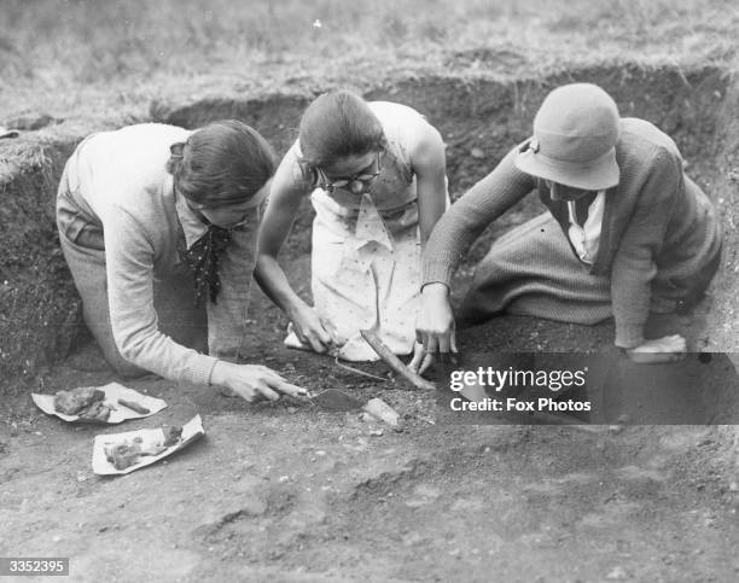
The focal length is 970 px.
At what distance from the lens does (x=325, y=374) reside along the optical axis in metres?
3.56

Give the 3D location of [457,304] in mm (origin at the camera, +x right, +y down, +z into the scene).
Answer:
(374, 57, 4137)

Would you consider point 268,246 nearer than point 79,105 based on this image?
Yes

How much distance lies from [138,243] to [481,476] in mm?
1239

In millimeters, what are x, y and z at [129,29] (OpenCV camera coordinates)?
(-1414, -1546, 5711)

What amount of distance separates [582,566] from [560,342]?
126 cm

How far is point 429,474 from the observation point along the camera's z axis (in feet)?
9.22

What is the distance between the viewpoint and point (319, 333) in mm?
3629

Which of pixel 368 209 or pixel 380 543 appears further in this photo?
pixel 368 209

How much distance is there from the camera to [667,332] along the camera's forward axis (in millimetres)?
3350

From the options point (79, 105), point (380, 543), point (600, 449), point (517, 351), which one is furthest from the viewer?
point (79, 105)

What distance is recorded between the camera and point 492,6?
5480mm

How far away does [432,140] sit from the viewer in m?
3.34

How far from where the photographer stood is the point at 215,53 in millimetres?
5254

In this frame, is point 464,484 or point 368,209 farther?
point 368,209

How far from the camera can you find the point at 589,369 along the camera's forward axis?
3332mm

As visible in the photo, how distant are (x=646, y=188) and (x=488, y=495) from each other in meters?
1.03

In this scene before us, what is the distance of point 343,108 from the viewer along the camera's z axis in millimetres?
2902

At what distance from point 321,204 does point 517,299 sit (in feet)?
2.74

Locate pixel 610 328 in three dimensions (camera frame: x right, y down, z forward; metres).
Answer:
(0.86, 0.13, 3.45)

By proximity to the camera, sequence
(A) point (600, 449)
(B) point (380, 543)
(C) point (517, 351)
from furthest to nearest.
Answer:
1. (C) point (517, 351)
2. (A) point (600, 449)
3. (B) point (380, 543)

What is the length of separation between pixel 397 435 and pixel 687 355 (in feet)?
3.35

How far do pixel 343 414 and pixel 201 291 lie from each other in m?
0.68
